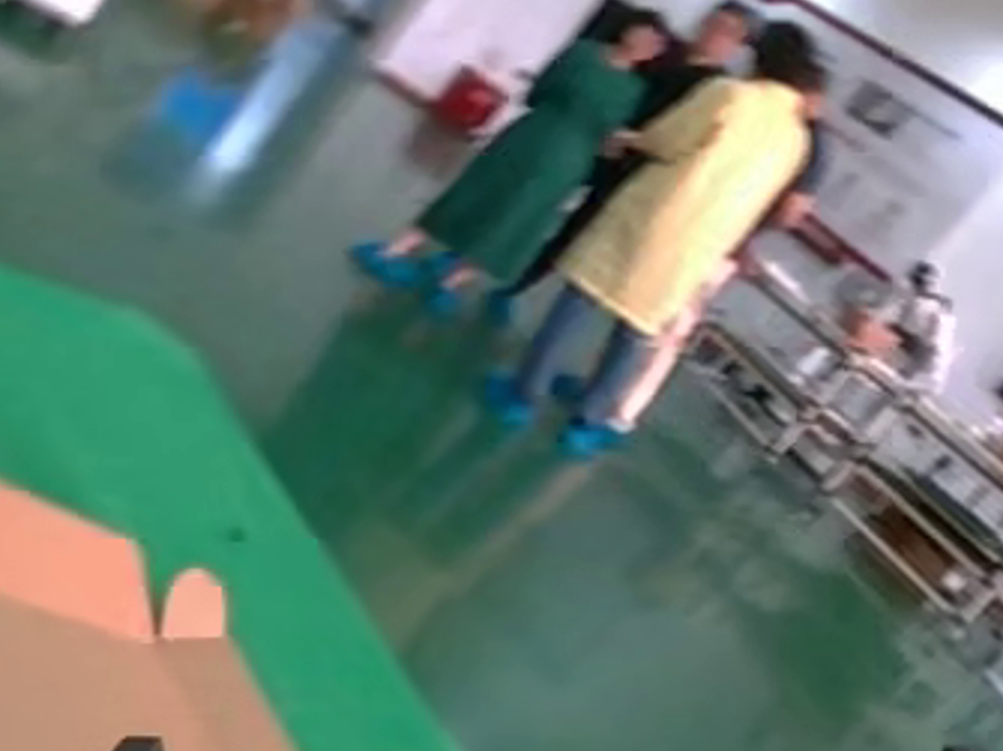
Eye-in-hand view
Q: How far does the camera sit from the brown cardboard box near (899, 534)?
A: 4.869 m.
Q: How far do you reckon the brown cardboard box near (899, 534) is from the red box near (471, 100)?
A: 3.229 m.
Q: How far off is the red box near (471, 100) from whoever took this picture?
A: 6.508 m.
